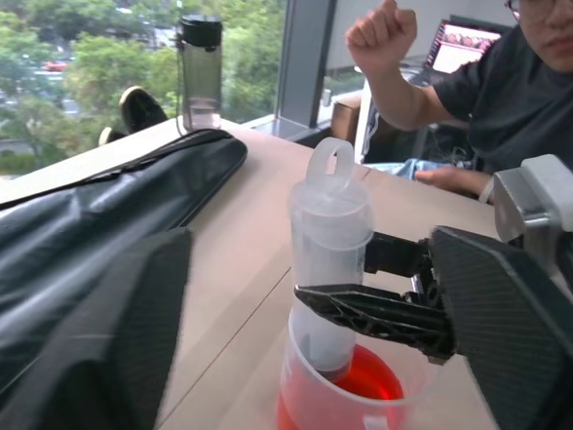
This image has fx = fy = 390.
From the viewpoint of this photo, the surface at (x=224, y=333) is 12.8 inches away.
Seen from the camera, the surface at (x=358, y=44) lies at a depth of 25.8 inches.
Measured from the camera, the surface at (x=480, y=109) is 34.6 inches away.
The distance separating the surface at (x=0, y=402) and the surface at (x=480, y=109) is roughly 37.7 inches.
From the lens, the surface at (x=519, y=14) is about 23.3 inches away.
